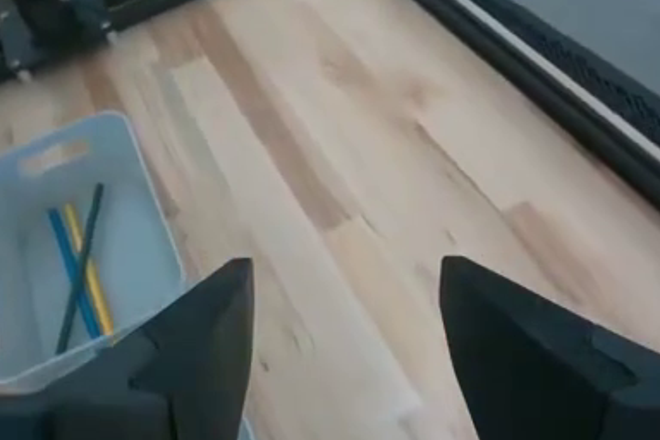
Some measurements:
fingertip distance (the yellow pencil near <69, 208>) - 44cm.
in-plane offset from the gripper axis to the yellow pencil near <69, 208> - Left by 21cm / down by 14cm.
